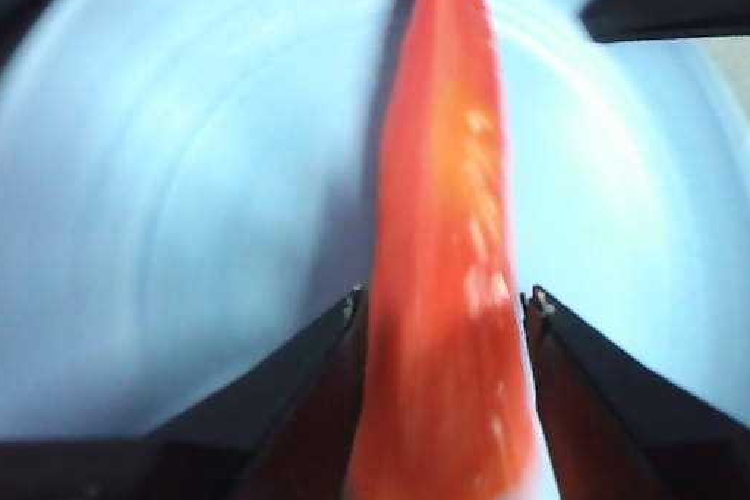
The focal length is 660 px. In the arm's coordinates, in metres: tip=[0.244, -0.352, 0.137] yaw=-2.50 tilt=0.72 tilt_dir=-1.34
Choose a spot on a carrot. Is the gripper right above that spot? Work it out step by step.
Carrot: pixel (440, 307)
Spot straight below the gripper: (419, 341)
Offset right in the image ≈ 0.005 m
Offset up in the image ≈ 0.008 m
Image right, in the arm's axes = (cos(yaw), sin(yaw)) = (cos(-2.50), sin(-2.50)) = (-0.801, -0.598)
Image up, in the arm's axes = (-sin(yaw), cos(yaw)) = (0.598, -0.801)
Move = offset right × image right + offset up × image up = 0.005 × (-0.801, -0.598) + 0.008 × (0.598, -0.801) = (0.001, -0.009) m
New position = tip + move = (0.244, -0.352) + (0.001, -0.009) = (0.245, -0.361) m
Length of the move = √(0.001² + (-0.009)²) = 0.009 m
Lined up (within 0.02 m)? 0.009 < 0.02, so yes
